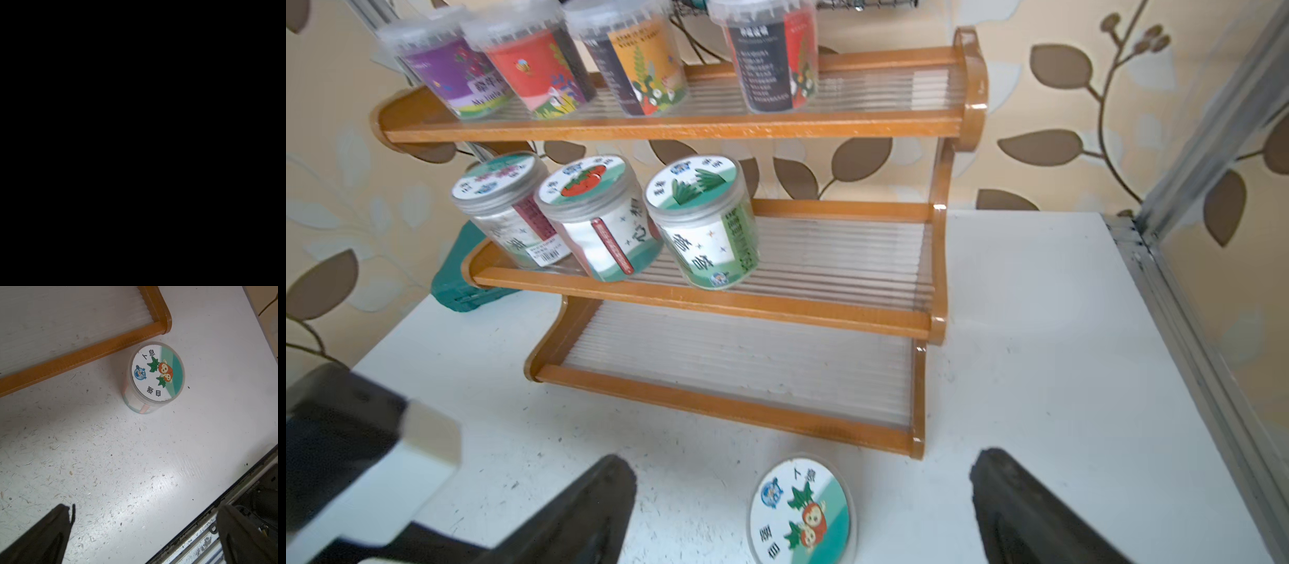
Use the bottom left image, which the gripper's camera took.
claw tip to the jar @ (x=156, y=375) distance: 16 cm
